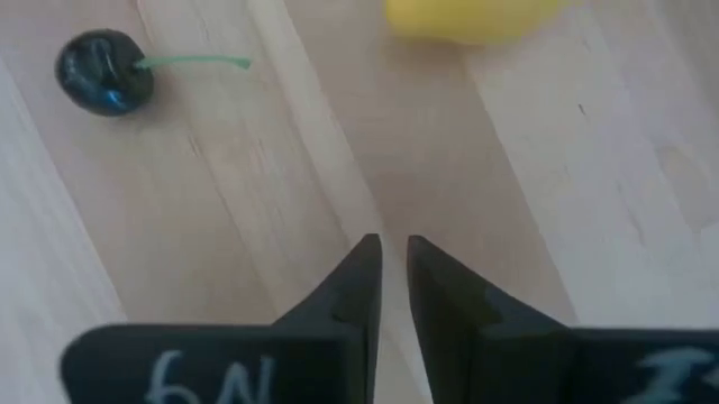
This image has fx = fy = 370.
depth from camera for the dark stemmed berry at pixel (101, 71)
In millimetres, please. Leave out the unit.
107
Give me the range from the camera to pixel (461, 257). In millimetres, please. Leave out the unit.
120
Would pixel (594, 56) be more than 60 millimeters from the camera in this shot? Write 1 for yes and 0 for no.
1
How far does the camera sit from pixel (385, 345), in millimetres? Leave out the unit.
121
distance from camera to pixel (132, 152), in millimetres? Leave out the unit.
120
